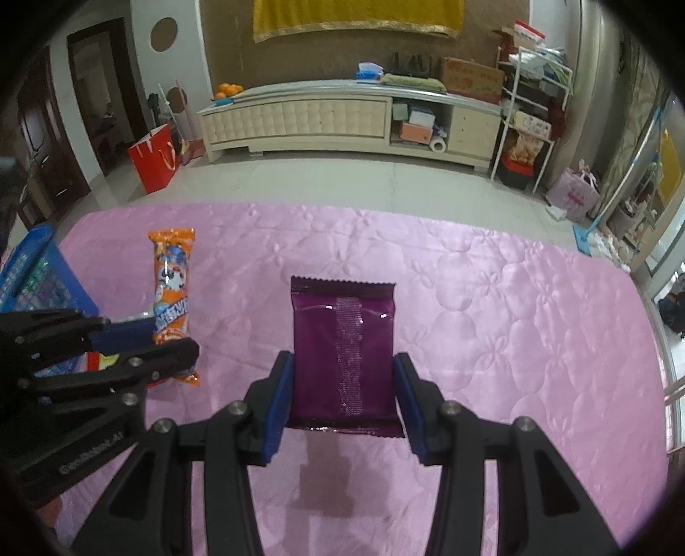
Toward the pink cloth seen at (514,300), the long cream cabinet seen at (321,116) must move in the image in this vertical direction: down.
Carrying the red paper bag seen at (156,161) to the pink cloth seen at (514,300) means a horizontal move to the right in the frame.
the depth move for the flat purple snack packet seen at (343,342) to reach the pink cloth seen at (514,300), relative to the camera, is farther
Which way the pink cloth seen at (514,300) moves to reach the flat purple snack packet seen at (343,342), left or right in the image: left.
Toward the flat purple snack packet seen at (343,342), the long cream cabinet seen at (321,116) needs a camera-frame move of 11.1 centimeters to the right, 93.0 centimeters down and 101.8 centimeters back.
the red paper bag seen at (156,161) is the destination; in depth from the camera, the pink cloth seen at (514,300) goes farther
The way the pink cloth seen at (514,300) must go, vertically in the frame, to land at the red paper bag seen at (156,161) is up.
